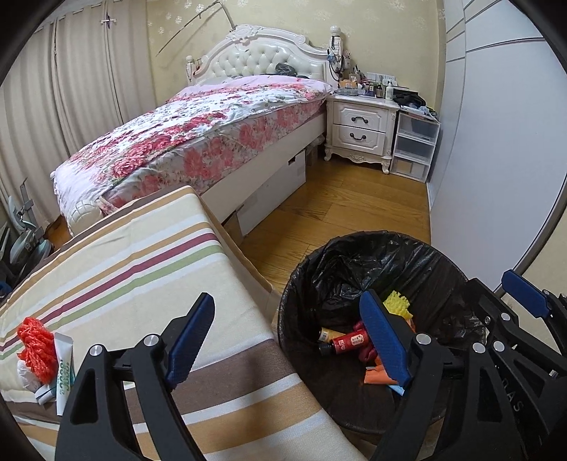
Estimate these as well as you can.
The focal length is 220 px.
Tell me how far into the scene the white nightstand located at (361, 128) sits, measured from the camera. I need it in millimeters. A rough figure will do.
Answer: 1394 mm
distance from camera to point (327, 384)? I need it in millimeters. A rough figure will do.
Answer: 204 mm
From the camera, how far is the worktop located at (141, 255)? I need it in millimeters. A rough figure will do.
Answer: 202 mm
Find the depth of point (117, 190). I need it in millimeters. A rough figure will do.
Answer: 417 mm
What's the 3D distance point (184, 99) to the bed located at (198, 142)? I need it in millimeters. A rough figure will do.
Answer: 1671 mm
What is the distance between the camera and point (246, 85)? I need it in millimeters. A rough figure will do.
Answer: 1426 mm
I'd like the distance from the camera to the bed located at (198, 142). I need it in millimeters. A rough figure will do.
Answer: 613 mm
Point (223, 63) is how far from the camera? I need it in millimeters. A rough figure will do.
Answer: 1739 mm
